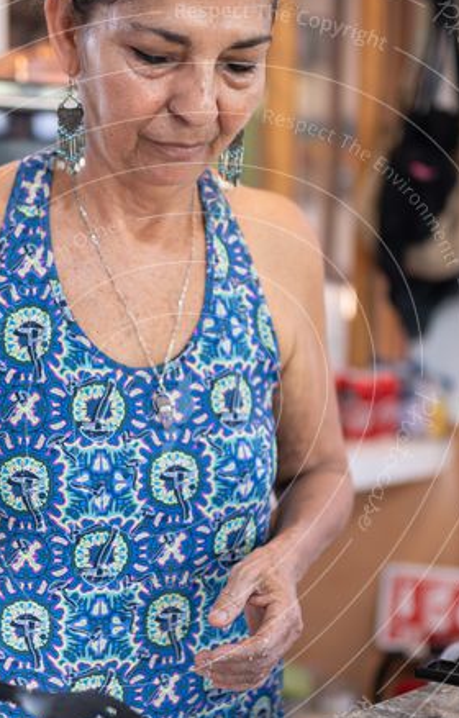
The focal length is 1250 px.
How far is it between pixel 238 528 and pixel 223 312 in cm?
13

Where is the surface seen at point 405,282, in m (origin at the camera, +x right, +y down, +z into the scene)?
(0.24, -0.10, 1.77)

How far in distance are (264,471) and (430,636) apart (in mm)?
639

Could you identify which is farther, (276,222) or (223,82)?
(276,222)

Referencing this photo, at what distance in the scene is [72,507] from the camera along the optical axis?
720 mm

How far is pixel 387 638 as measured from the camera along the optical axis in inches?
56.7

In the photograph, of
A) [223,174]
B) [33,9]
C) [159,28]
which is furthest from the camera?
[33,9]

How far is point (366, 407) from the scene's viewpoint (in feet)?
5.46

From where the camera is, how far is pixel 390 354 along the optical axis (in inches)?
74.0

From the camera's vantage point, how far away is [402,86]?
1.84m

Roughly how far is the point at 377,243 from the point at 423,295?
0.10 metres

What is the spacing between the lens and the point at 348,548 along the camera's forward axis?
1.38 metres

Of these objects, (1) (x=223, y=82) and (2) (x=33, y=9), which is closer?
(1) (x=223, y=82)

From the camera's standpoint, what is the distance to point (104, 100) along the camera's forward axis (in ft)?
2.27

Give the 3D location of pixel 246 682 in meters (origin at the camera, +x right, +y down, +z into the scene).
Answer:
(0.01, 0.20, 0.77)

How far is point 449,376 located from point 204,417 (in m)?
1.16

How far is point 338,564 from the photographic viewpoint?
1.27 meters

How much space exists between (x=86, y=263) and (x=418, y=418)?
1078 mm

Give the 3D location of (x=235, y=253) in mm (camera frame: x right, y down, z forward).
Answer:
(3, -66, 800)

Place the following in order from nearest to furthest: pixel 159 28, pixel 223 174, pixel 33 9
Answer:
pixel 159 28 → pixel 223 174 → pixel 33 9

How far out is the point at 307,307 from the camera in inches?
33.5

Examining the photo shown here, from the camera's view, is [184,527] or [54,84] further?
[54,84]

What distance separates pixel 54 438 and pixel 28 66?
606 millimetres
